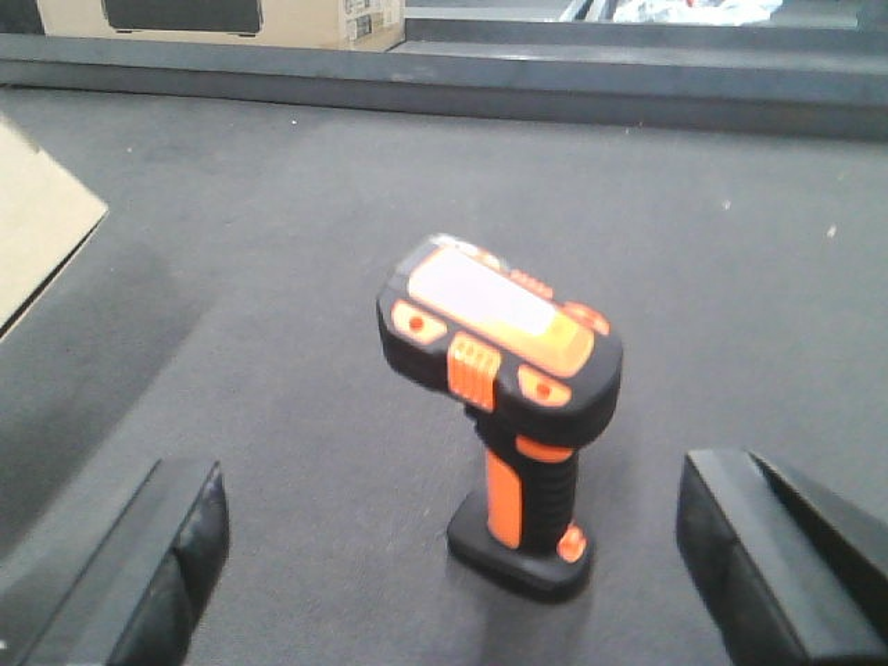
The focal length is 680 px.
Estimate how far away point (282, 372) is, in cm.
52.3
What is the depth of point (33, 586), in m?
0.077
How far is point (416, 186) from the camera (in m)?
0.747
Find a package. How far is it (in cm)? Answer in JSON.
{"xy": [312, 24], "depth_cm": 89.4}
